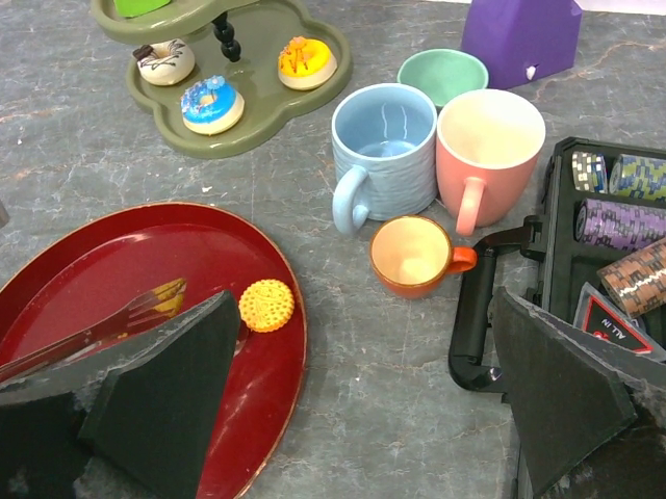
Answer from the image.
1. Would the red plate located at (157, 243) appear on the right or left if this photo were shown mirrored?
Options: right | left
right
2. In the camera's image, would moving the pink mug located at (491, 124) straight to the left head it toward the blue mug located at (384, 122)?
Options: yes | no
yes
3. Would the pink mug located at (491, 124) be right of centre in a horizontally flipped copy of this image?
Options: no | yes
no
